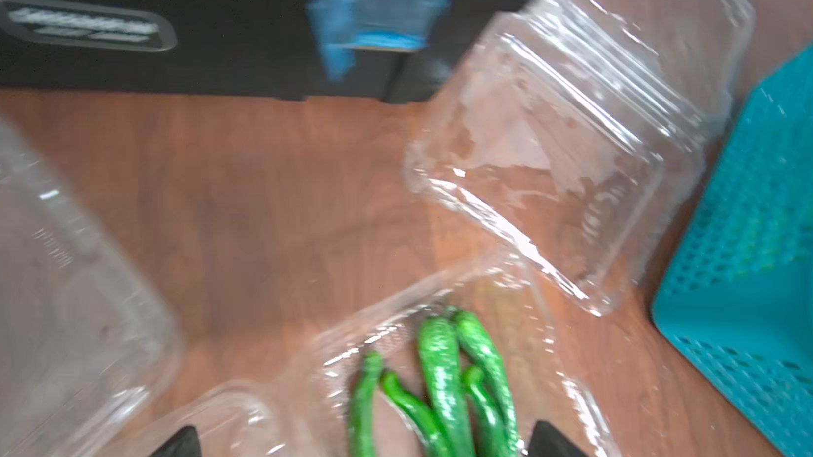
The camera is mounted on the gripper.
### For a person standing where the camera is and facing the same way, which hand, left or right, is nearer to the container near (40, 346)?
Left.

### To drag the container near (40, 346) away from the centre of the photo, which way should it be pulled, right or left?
Left.

